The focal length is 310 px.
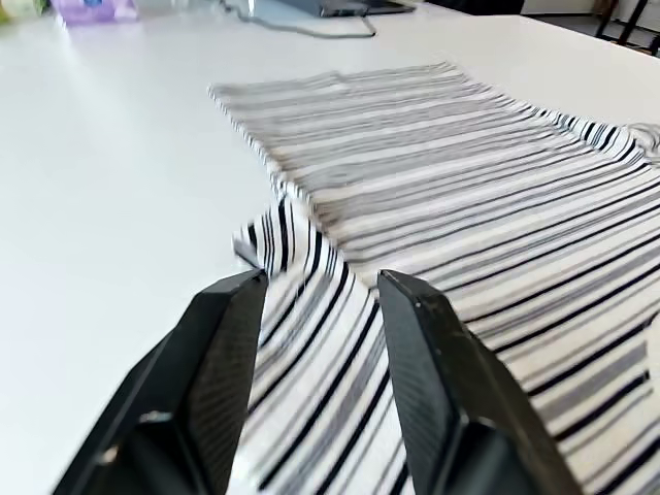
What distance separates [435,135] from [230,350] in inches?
13.48

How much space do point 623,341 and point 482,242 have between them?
9.6 centimetres

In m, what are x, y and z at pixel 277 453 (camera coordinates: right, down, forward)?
(-0.023, 0.079, 0.130)

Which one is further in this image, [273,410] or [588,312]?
[588,312]

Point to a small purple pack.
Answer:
[93, 9]

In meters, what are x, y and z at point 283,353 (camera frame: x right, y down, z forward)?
(-0.026, 0.046, 0.161)

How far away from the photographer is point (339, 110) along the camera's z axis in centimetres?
37.1

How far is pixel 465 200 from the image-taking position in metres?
0.259

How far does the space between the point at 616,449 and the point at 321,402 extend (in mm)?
134

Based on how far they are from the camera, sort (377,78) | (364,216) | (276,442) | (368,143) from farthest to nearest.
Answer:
(377,78) → (368,143) → (364,216) → (276,442)

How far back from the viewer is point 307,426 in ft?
0.454

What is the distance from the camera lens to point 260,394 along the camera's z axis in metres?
0.147

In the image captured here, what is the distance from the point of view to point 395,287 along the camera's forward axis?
0.082m

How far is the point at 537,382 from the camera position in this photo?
0.158 meters

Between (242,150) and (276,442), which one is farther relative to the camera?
(242,150)

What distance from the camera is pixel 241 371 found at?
0.249ft

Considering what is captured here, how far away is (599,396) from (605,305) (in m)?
0.066

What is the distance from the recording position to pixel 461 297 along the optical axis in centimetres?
19.1
